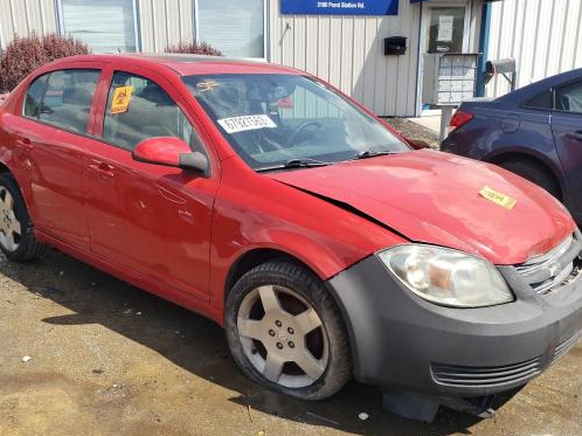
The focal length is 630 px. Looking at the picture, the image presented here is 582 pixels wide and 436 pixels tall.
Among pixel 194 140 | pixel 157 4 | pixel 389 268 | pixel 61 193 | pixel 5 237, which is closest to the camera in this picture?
pixel 389 268

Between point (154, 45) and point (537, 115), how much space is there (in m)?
7.62

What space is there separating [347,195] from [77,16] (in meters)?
9.52

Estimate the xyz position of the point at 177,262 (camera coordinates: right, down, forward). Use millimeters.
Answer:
(-602, 235, 3331)

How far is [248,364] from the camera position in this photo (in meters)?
3.12

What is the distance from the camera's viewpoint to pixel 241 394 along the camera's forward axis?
3.09m

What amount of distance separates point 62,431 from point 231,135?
1.61m

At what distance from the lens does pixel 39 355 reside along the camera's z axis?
346 centimetres

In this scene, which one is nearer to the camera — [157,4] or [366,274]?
[366,274]

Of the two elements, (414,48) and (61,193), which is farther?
(414,48)

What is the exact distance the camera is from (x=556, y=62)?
43.4 ft

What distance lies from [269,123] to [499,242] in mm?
1406

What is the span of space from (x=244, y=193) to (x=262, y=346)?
77 cm

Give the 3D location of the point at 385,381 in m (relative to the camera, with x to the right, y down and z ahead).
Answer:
(0.40, 0.69, 2.66)

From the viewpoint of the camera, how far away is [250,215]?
116 inches

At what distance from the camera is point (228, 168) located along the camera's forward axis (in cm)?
312

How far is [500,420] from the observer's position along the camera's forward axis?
2.91 m

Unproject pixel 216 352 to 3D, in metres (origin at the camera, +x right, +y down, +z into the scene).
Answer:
(-0.42, 0.75, 3.52)

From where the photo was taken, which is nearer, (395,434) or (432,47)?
(395,434)

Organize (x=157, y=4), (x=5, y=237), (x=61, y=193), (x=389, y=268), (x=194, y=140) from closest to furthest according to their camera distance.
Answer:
(x=389, y=268) → (x=194, y=140) → (x=61, y=193) → (x=5, y=237) → (x=157, y=4)

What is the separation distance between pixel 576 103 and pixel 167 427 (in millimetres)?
4114

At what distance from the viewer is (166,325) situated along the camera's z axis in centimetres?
386

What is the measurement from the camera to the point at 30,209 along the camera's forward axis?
441cm
